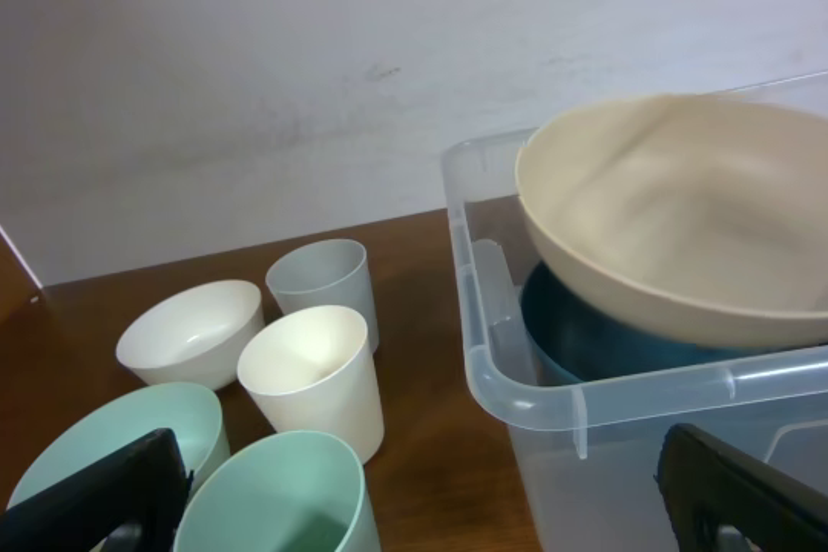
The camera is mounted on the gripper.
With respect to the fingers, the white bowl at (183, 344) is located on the left.
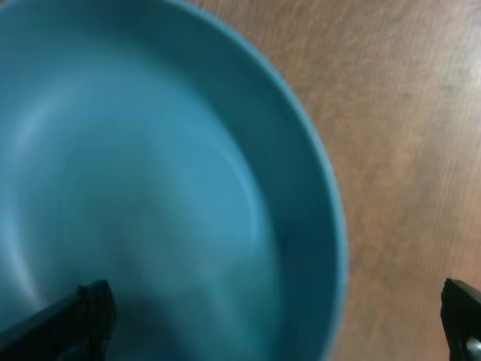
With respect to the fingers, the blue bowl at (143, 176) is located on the left.
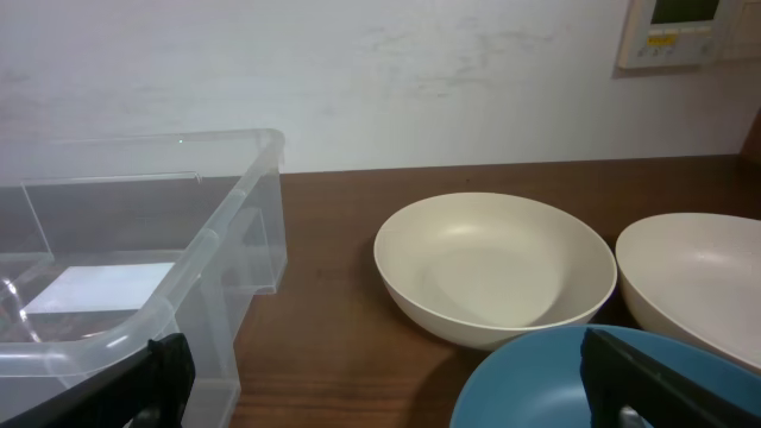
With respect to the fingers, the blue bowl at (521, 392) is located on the right.
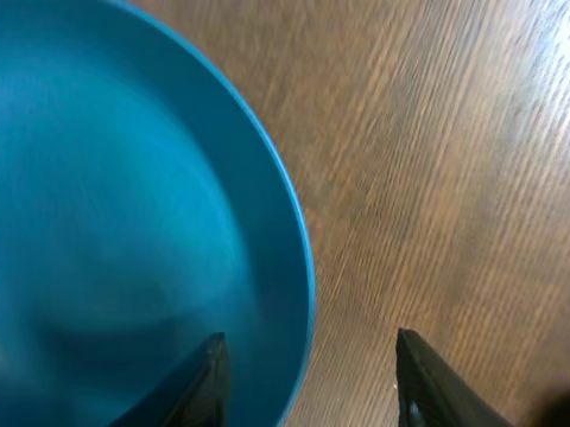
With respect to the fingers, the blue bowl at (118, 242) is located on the left.
